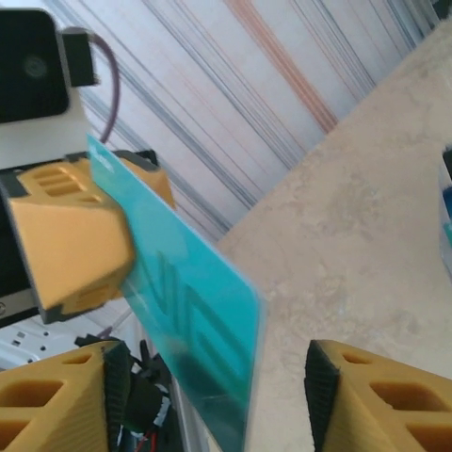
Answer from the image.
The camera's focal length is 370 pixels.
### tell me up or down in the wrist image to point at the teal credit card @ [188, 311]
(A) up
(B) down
(A)

